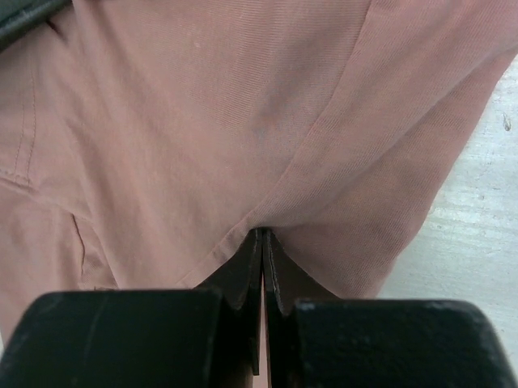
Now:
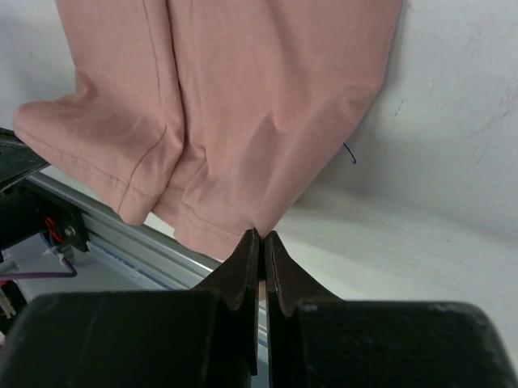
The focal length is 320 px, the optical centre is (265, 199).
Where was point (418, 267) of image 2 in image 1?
out of view
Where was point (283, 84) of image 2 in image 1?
out of view
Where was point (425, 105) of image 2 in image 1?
out of view
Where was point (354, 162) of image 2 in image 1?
out of view
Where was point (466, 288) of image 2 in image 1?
out of view
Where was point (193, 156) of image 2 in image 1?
out of view
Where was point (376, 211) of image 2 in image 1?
out of view
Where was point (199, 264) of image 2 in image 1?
out of view
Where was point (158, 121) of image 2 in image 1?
out of view
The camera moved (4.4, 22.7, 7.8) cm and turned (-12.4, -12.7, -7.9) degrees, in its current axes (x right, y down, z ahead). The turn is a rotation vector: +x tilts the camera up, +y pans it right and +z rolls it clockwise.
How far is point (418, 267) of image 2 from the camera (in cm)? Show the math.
Same point in image 1: out of view, so can't triangulate
Depth by eye ≈ 17.9 cm
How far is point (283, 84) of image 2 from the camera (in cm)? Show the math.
Same point in image 1: out of view, so can't triangulate
Depth by eye ≈ 16.3 cm
